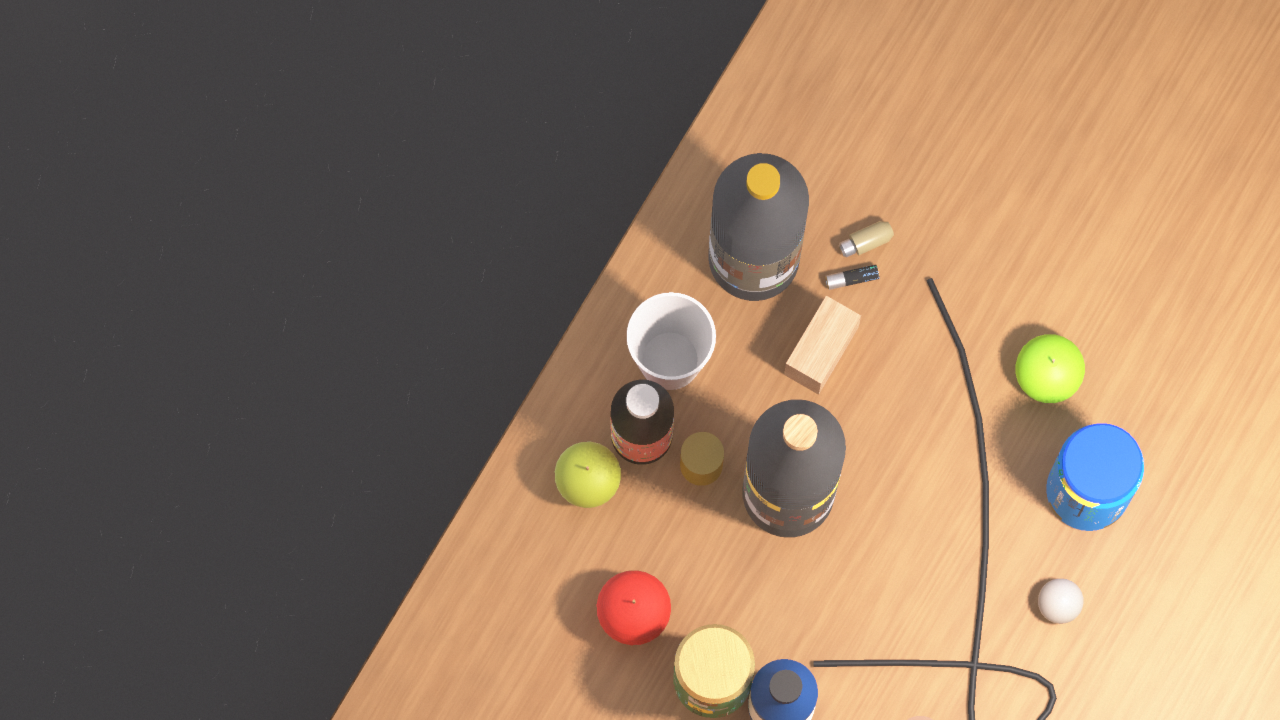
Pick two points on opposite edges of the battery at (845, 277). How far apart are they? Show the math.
Physical size: about 5.1 cm
Opposite edges: (826, 282), (878, 271)
Size in the image = sqrt((878 - 826)^2 + (282 - 271)^2) = 53 px
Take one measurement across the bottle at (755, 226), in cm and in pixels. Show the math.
Physical size: about 8.5 cm
Opposite edges: (711, 222), (804, 231)
Size in the image = sqrt((804 - 711)^2 + (231 - 222)^2) = 93 px
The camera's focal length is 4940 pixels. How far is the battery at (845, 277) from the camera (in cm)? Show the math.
Depth = focal length * physical size / size in the image = 4940 * 5.1 / 53 = 475.4 cm
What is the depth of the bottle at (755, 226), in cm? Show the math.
Depth = focal length * physical size / size in the image = 4940 * 8.5 / 93 = 451.5 cm
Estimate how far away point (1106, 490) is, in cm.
454.0
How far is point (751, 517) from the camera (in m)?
4.677
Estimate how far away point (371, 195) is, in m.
5.503
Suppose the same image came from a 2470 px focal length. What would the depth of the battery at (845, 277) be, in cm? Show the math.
Depth = focal length * physical size / size in the image = 2470 * 5.1 / 53 = 237.7 cm
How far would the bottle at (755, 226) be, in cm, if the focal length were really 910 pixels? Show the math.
Depth = focal length * physical size / size in the image = 910 * 8.5 / 93 = 83.2 cm
